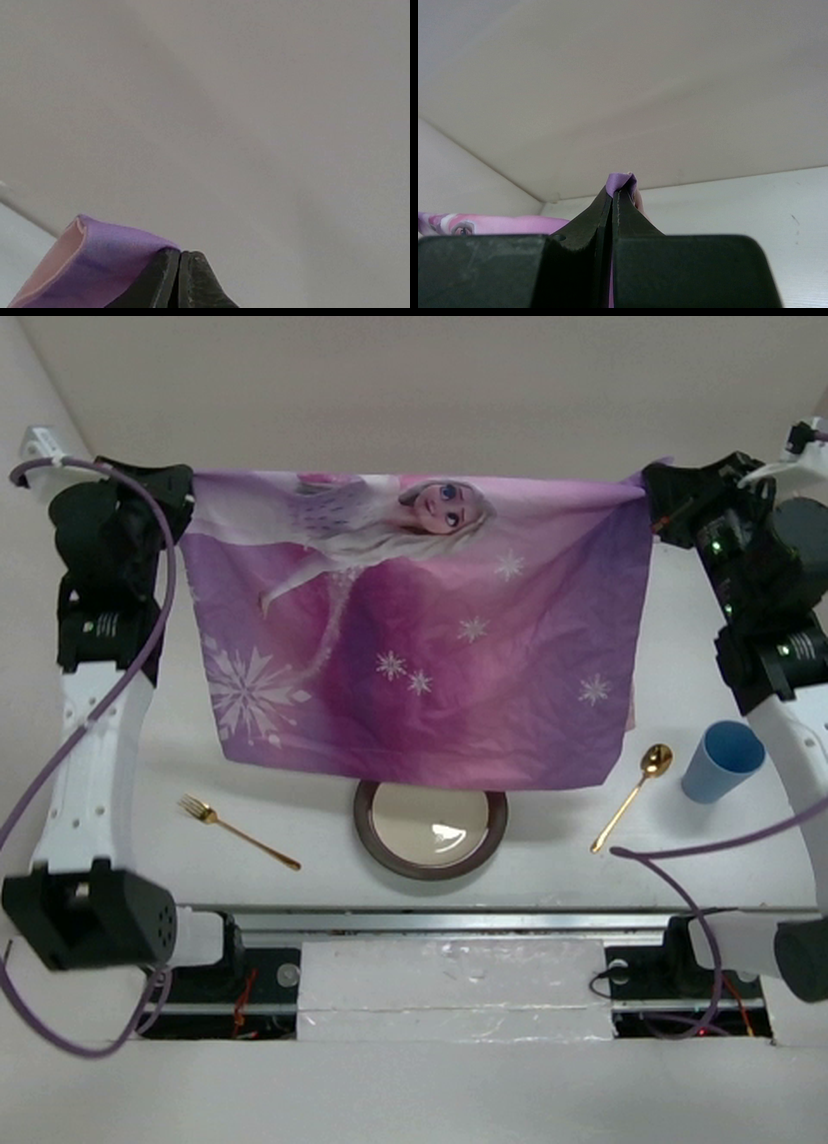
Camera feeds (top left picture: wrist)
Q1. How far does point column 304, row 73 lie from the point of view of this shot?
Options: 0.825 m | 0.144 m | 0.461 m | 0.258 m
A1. 0.461 m

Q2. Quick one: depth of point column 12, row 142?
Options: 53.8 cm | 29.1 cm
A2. 53.8 cm

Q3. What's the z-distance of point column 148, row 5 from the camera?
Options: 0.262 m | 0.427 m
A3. 0.427 m

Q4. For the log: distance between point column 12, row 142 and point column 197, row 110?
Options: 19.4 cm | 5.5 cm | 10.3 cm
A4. 19.4 cm

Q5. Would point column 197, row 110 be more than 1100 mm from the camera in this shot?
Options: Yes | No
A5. No

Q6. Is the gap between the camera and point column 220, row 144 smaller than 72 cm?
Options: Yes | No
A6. Yes

